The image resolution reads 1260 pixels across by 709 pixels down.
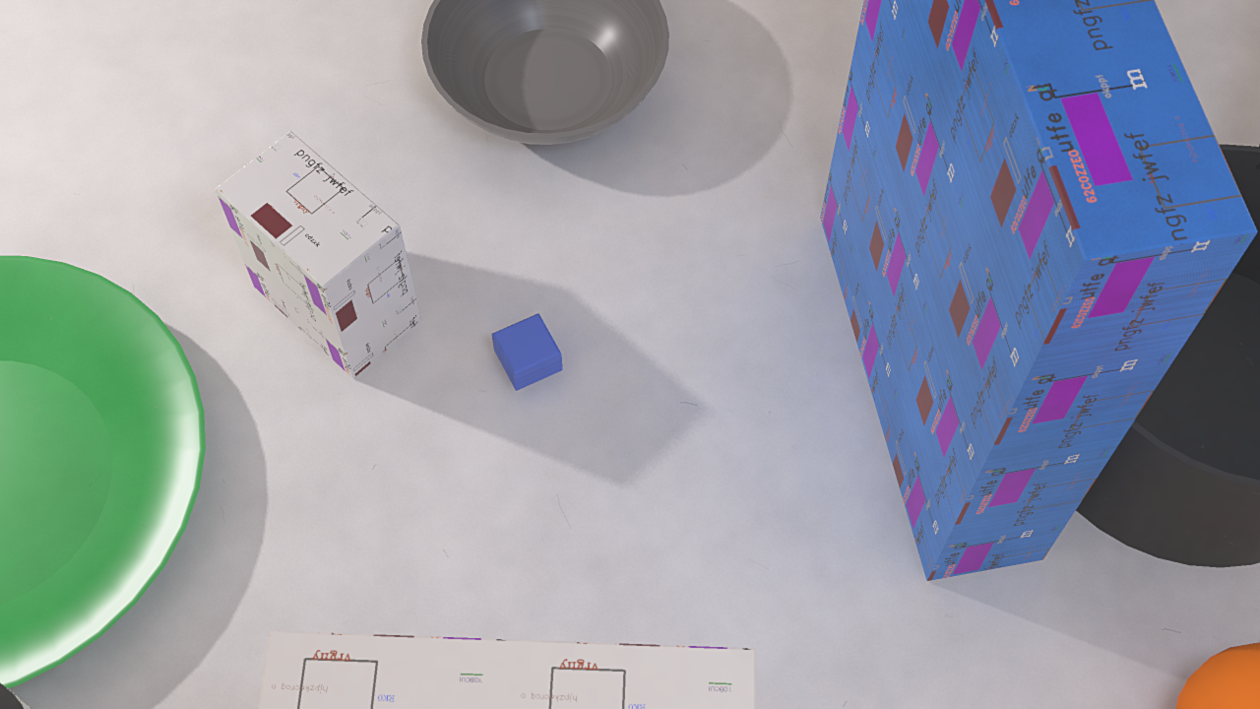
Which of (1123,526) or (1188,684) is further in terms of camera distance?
(1123,526)

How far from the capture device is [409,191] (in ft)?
2.690

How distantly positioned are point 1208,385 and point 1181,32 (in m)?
0.221

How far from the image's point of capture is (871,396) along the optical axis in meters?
0.765

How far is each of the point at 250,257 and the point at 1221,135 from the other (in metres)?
0.504

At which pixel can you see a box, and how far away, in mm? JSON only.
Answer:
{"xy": [1020, 251], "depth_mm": 529}

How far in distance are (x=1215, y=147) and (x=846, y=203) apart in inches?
10.66

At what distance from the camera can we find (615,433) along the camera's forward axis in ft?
2.478

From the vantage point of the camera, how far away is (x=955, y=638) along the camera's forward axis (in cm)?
70.9

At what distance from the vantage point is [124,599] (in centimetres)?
69.2

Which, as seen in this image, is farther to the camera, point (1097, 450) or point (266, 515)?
point (266, 515)

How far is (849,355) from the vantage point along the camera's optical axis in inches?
30.54

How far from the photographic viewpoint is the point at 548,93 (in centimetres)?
84.5

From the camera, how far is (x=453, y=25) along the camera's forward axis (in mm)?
842

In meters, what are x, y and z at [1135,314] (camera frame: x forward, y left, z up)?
(0.516, -0.164, 0.013)

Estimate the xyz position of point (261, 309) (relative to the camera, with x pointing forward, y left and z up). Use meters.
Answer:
(0.786, 0.182, 0.022)

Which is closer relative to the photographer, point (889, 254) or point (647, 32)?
point (889, 254)

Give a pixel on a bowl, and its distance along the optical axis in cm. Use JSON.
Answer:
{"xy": [544, 63], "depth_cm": 85.4}

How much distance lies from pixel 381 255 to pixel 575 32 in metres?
0.216
